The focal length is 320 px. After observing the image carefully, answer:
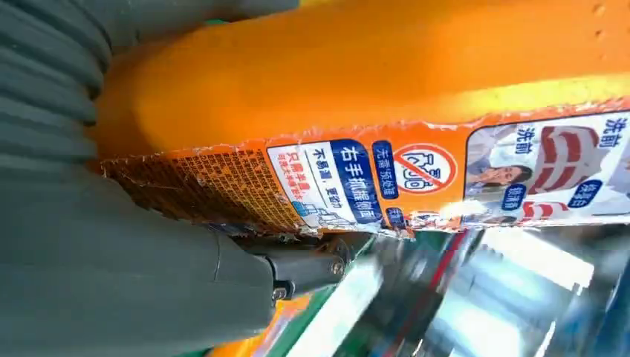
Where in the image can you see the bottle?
(385, 97)

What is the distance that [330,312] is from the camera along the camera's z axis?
2.771 ft
